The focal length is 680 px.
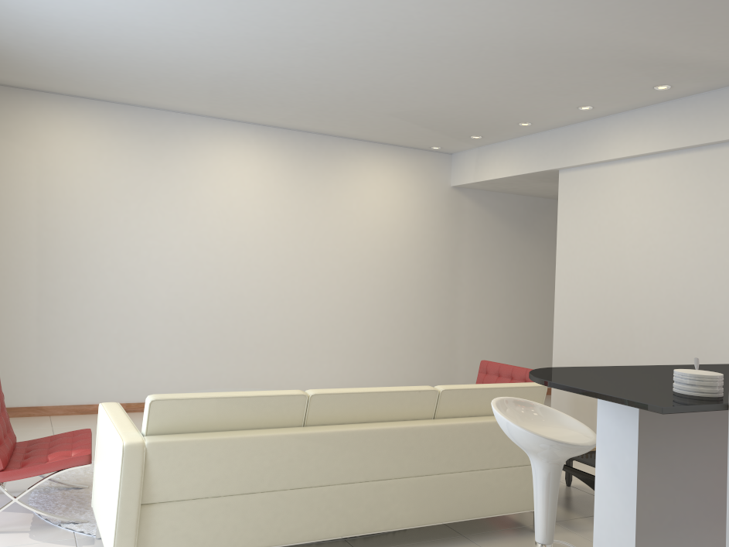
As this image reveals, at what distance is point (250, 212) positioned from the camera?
7710 millimetres

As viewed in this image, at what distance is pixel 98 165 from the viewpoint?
6.98m

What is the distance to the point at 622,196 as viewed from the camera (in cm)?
646

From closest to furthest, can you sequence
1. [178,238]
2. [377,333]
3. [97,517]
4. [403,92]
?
[97,517], [403,92], [178,238], [377,333]

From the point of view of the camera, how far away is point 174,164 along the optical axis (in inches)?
288

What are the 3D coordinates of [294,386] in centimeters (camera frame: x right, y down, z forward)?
(-81, 130, 800)

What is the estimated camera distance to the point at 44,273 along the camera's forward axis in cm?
678

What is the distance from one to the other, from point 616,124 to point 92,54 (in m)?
4.72

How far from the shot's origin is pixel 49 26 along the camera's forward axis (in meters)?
4.86

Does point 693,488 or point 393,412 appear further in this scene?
point 393,412

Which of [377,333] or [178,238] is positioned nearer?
[178,238]

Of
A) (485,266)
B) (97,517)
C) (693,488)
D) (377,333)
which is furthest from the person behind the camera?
(485,266)

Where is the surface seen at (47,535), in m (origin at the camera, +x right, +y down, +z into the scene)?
(-1.75, 1.45, 3.88)

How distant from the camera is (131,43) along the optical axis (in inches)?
202

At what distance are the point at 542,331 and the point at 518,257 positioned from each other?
1122 millimetres

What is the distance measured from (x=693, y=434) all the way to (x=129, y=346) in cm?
589

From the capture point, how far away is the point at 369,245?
840 cm

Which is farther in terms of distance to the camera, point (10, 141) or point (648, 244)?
point (10, 141)

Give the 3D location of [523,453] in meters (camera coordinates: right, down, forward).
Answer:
(0.94, 1.06, 4.10)

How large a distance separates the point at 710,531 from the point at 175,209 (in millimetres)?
6030

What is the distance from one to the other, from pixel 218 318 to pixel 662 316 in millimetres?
4506

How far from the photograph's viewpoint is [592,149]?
6704 mm

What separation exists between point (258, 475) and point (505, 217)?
6680mm
